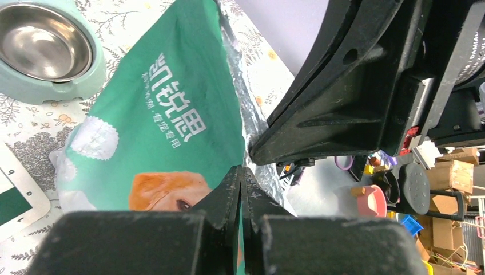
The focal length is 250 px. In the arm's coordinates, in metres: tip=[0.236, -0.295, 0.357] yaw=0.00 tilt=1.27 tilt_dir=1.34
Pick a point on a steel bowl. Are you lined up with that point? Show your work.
Steel bowl: pixel (46, 50)
Going straight down, the gripper lands at: (206, 180)
Offset right in the image: about -0.147 m
Offset up in the image: about 0.222 m
Image right, in the arm's axes = (cos(yaw), sin(yaw)) = (cos(0.00), sin(0.00)) = (1.000, 0.000)
Image up, in the arm's axes = (-sin(yaw), cos(yaw)) = (0.000, 1.000)
Move = offset right * image right + offset up * image up = -0.147 * (1.000, 0.000) + 0.222 * (0.000, 1.000) = (-0.147, 0.222) m
Goal = tip + move = (0.236, -0.295) + (-0.147, 0.222) = (0.089, -0.073) m
Distance to move = sqrt((-0.147)^2 + 0.222^2) = 0.266 m
Lined up (within 0.02 m)? 0.266 >= 0.02, so no
